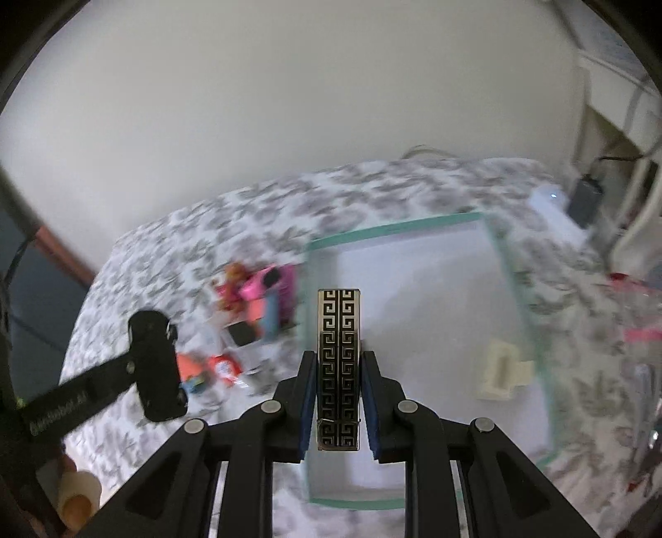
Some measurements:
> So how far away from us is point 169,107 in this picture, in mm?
348 mm.
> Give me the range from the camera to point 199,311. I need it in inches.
13.8 in.
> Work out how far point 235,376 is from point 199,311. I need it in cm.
14.9 cm.
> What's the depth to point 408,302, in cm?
27.0 cm.
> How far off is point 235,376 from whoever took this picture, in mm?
260 mm.
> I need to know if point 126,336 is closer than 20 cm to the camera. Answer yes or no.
No.
